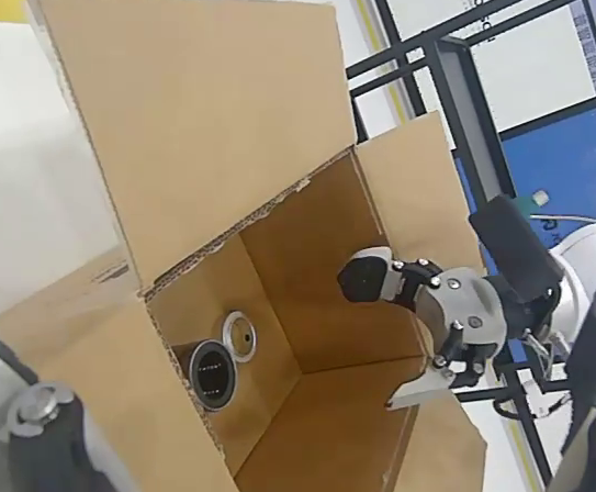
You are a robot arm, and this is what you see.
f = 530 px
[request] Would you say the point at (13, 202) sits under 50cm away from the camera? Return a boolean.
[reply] True
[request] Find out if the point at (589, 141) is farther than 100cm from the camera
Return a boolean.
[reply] True
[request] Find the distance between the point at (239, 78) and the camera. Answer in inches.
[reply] 11.7in.
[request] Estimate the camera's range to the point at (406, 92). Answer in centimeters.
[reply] 310.1cm.
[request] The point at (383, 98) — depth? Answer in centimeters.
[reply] 295.0cm.
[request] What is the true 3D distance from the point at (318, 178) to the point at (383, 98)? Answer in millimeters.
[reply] 2612mm.
